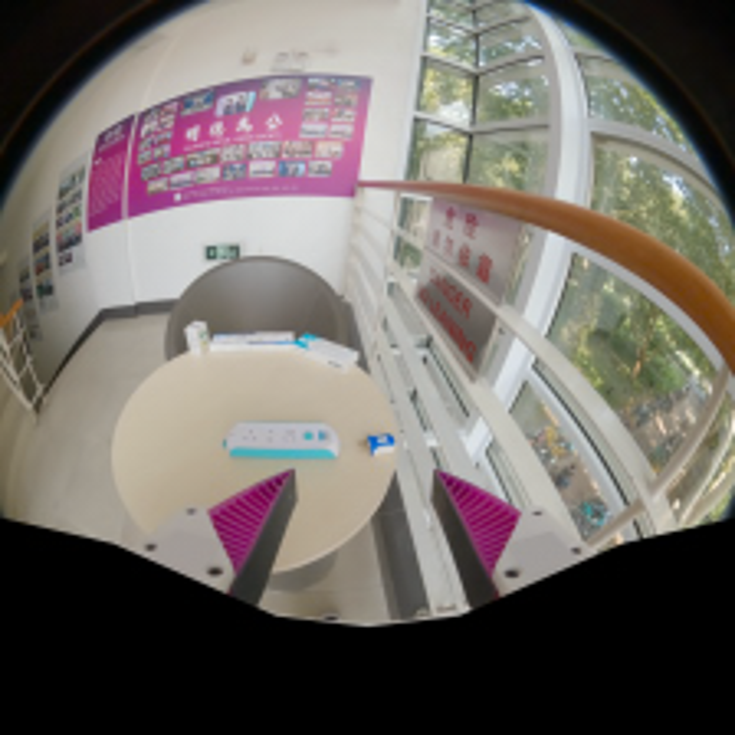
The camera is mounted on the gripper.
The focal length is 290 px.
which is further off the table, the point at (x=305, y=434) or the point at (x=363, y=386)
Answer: The point at (x=305, y=434) is higher.
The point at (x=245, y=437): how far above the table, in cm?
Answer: It's 3.0 cm up.
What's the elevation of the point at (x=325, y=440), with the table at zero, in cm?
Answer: Its height is 3.2 cm.
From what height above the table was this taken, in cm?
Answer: The camera is at 40.7 cm.
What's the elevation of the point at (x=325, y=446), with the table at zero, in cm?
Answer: It's 3.2 cm up.
